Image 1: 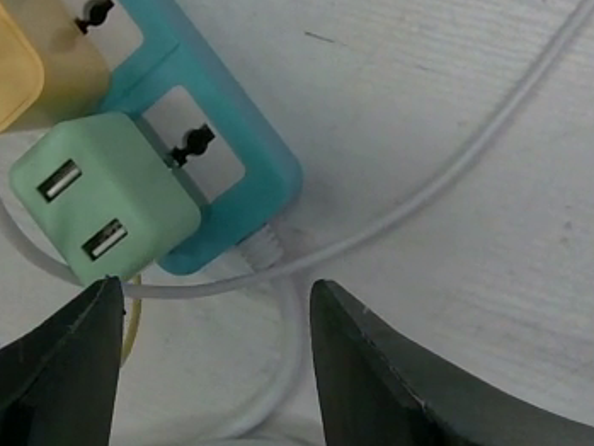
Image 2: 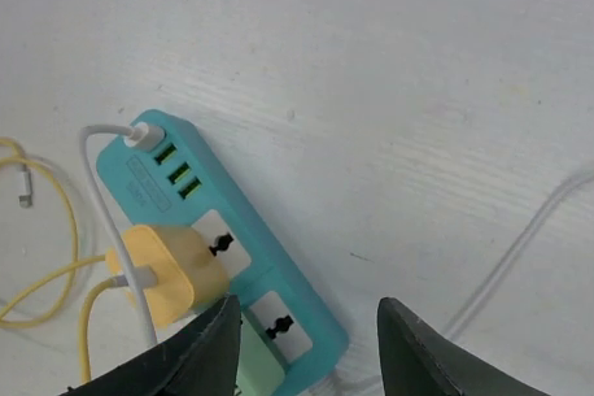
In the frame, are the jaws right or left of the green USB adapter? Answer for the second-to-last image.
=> right
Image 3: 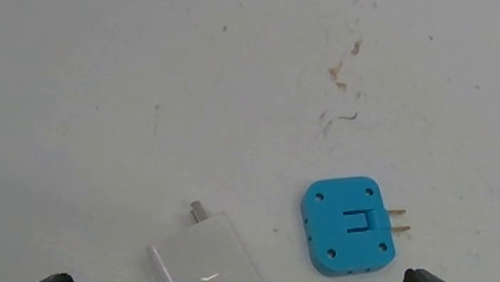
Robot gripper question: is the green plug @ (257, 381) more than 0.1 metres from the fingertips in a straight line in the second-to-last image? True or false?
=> false
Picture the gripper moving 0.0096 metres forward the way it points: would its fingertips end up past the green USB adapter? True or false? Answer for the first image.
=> false
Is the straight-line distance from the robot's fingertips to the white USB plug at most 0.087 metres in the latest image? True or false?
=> false
